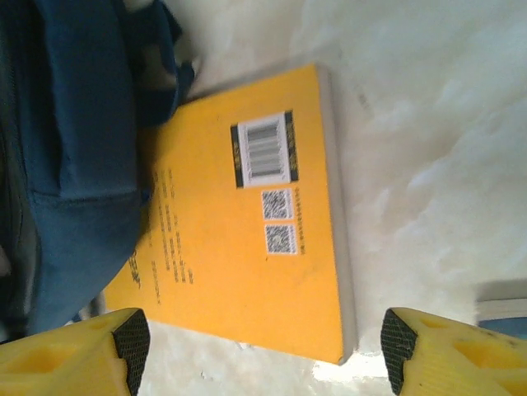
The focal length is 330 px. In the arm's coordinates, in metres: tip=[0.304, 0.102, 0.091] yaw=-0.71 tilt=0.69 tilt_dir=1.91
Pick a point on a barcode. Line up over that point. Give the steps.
Barcode: at (263, 148)
Where the gripper would land: (360, 255)
Offset right in the picture ≈ -0.046 m
Offset up in the picture ≈ 0.053 m
Picture right, in the arm's axes = (cos(yaw), sin(yaw)) = (cos(-0.71), sin(-0.71)) = (0.758, -0.652)
Picture up, in the arm's axes = (-sin(yaw), cos(yaw)) = (0.652, 0.758)
Move = offset right × picture right + offset up × picture up = -0.046 × (0.758, -0.652) + 0.053 × (0.652, 0.758) = (0.000, 0.070) m
Target = tip + move = (0.304, 0.102) + (0.000, 0.070) = (0.304, 0.172) m
Distance to move = √(0.000² + 0.070²) = 0.070 m
Lined up already (within 0.02 m)? 0.070 ≥ 0.02, so no
